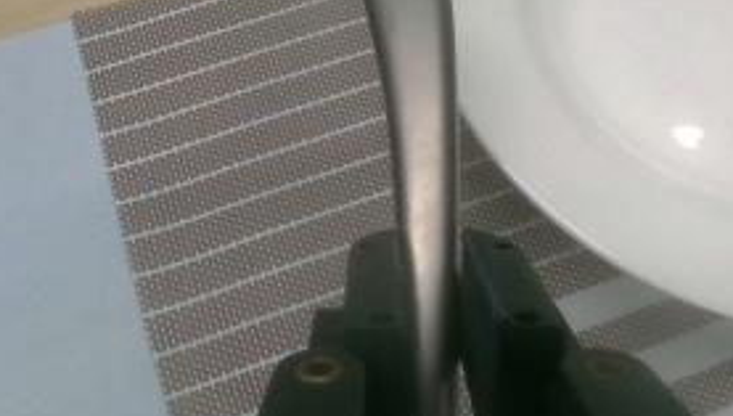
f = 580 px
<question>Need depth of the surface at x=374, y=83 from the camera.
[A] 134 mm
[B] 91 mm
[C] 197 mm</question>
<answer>C</answer>
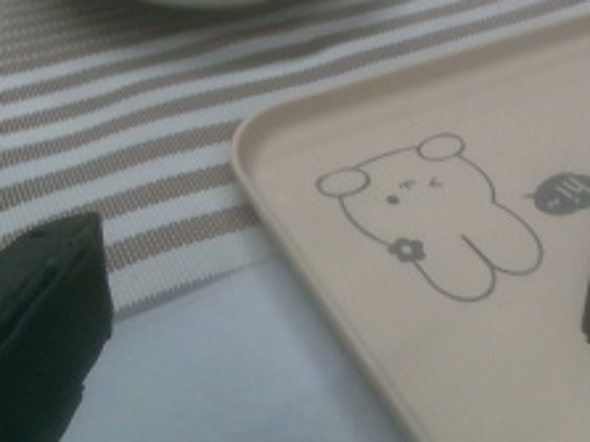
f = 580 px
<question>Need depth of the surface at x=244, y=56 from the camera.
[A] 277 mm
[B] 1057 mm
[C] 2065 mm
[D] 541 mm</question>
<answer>A</answer>
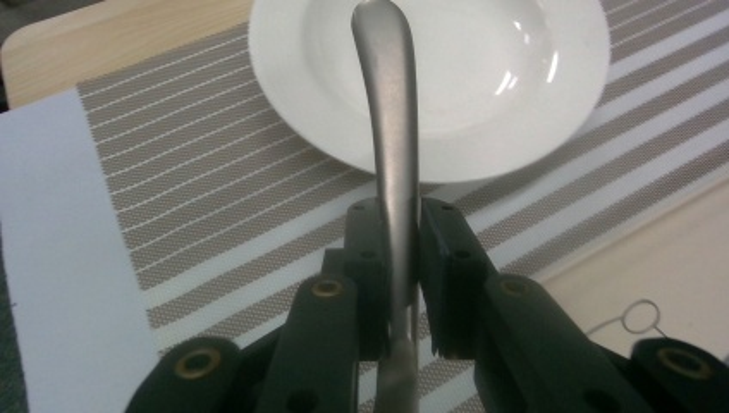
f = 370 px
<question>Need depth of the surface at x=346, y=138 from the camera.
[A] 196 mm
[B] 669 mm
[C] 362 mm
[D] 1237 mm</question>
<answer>A</answer>
